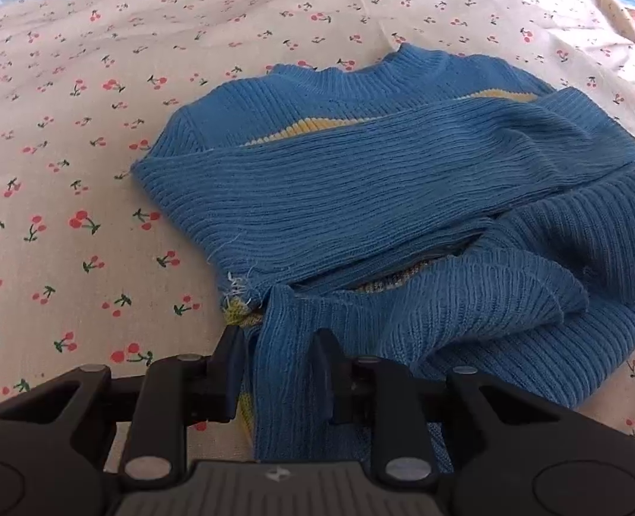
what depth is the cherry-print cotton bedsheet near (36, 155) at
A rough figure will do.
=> 24 cm
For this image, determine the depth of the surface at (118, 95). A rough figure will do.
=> 30 cm
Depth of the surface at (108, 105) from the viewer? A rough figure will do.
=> 29 cm
